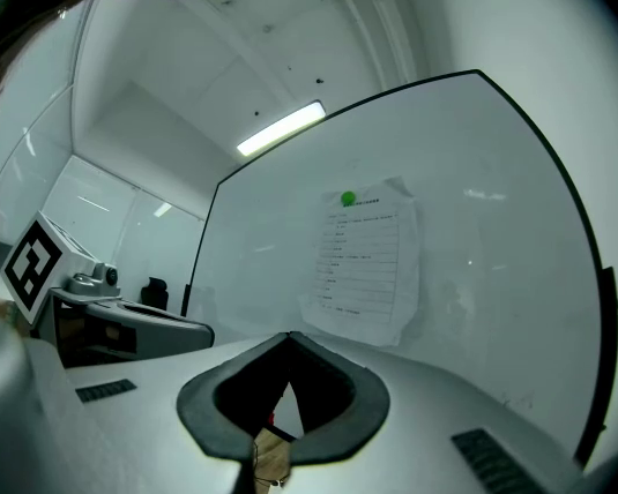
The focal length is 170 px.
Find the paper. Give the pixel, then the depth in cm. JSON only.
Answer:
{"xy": [367, 259], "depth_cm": 31.1}

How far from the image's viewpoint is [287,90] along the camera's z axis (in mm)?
1876

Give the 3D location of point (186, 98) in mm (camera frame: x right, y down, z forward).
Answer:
(-1904, -2434, 1879)

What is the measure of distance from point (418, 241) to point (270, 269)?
334mm

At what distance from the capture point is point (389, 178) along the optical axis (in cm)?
33.8

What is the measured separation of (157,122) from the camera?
76.59 inches

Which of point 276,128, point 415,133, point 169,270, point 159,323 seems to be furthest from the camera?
point 169,270

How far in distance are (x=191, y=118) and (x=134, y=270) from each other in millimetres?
2751

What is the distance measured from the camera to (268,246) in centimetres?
47.2

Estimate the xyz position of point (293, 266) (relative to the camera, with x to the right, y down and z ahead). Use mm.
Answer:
(-34, 44, 400)

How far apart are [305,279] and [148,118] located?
3763 millimetres

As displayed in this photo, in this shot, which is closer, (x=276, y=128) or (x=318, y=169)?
(x=318, y=169)

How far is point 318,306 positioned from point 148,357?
28.2 cm

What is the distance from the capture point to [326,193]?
0.420 m

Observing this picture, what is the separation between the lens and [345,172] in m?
0.408

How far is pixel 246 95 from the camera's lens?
1.970 m

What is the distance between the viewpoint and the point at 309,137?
0.544m

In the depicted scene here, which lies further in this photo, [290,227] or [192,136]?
[192,136]
